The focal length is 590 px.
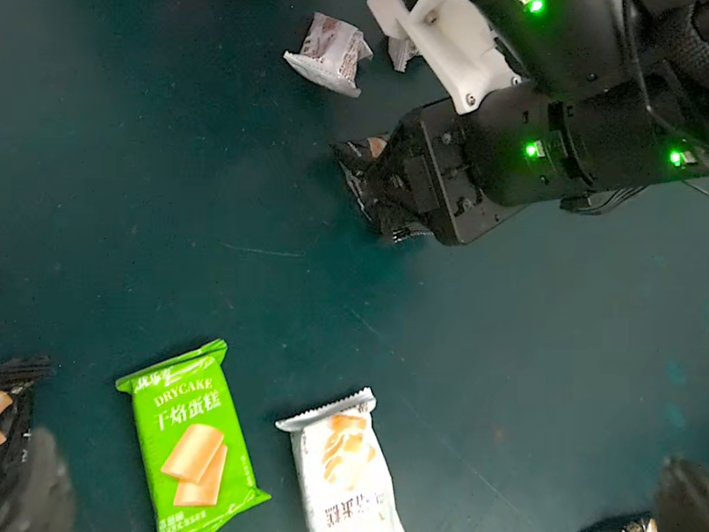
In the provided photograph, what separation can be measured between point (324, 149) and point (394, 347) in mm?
129

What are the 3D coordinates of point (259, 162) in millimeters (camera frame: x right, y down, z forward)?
(-60, -63, 369)

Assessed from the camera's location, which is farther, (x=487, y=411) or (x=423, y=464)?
(x=487, y=411)

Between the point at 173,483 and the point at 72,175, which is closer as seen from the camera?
the point at 173,483

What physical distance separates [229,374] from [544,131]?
0.629 feet

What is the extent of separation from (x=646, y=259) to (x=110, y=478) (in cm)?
39.3

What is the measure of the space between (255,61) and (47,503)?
0.345 m

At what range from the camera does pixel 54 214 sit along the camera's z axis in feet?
1.024

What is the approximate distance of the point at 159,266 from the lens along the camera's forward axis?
1.058 feet

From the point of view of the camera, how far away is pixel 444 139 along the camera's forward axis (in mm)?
283

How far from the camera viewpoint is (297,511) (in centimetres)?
30.7

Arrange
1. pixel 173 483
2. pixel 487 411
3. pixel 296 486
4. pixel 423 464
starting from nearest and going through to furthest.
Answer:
pixel 173 483
pixel 296 486
pixel 423 464
pixel 487 411

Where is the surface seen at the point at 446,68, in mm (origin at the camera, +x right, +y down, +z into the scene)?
(46, -93, 283)

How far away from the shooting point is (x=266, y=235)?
352 millimetres

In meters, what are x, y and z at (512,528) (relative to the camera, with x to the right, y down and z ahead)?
(0.085, 0.128, 0.344)

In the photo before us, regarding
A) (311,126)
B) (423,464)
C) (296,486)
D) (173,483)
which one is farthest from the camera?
(311,126)

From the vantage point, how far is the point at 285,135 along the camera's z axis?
0.383 metres

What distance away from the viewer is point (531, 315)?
0.402 m

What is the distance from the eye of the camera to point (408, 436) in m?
0.341

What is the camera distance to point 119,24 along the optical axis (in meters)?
0.367

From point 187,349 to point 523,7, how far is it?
0.733 ft

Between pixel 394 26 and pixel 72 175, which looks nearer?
pixel 394 26

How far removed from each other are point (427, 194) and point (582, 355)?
0.619 ft
